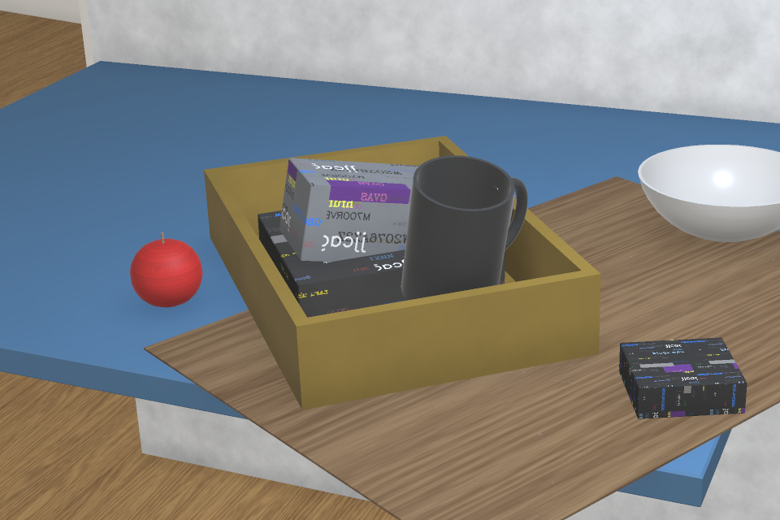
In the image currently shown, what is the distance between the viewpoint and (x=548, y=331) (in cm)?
118.8

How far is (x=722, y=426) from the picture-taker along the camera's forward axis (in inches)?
43.18

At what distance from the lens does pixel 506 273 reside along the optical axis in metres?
1.362

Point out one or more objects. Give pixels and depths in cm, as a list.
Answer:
- mug [459,234]: 114.1 cm

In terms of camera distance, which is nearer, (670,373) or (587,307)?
(670,373)

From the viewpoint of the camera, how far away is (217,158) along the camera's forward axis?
1.703 m

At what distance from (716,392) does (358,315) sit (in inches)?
11.18

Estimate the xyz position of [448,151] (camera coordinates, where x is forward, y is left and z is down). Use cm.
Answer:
(147.7, -6.0, -11.2)

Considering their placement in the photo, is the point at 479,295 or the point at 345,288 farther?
the point at 345,288

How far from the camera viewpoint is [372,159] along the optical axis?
1.485m

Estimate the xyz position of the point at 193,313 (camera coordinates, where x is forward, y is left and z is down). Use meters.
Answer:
(1.318, 0.181, 0.049)

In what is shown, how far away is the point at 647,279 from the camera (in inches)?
52.92

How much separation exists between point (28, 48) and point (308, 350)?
3921 millimetres

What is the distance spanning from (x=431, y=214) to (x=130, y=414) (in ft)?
4.889

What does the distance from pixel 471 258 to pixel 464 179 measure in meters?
0.082

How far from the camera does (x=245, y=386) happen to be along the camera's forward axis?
3.881 ft

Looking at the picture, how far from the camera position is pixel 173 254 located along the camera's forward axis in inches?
51.28
